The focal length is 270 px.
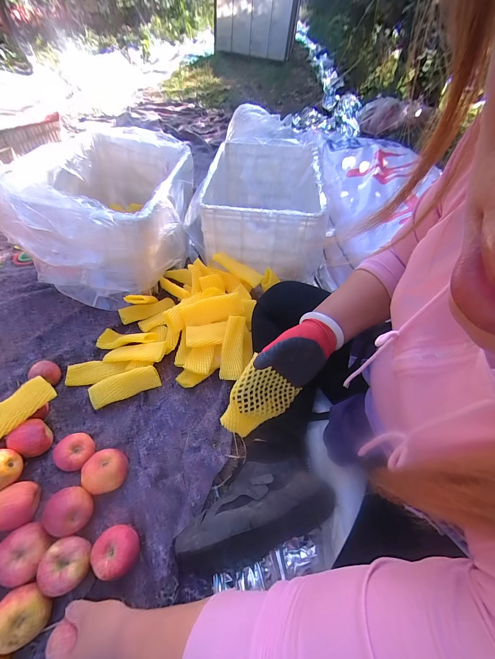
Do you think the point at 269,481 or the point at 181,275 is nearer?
the point at 269,481

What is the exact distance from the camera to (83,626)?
0.360 m

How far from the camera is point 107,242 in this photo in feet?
2.000

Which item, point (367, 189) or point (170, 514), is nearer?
point (170, 514)

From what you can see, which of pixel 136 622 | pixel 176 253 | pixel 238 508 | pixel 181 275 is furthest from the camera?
pixel 181 275

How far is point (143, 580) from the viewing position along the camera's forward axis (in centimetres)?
45.7

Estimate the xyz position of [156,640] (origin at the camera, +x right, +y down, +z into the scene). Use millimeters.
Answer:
(-102, 352, 303)

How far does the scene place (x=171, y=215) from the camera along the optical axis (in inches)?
27.75

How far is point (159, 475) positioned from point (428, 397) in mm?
500

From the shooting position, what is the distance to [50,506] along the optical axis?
1.502 feet

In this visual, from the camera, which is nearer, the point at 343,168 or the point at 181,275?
the point at 181,275

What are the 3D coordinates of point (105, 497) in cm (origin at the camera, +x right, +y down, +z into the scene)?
(-27.5, 32.6, 52.0)

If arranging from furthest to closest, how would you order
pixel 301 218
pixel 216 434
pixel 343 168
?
pixel 343 168
pixel 301 218
pixel 216 434

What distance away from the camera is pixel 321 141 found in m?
1.321

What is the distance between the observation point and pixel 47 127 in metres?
1.097

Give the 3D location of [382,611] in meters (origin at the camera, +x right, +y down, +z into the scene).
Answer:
(0.096, 0.200, 0.190)

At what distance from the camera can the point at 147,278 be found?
0.756 meters

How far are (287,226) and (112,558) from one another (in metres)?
0.782

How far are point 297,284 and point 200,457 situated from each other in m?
0.446

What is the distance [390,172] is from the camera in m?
1.131

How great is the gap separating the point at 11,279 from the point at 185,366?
0.661 meters

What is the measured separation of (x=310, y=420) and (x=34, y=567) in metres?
0.530

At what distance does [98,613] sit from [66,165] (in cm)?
102.1
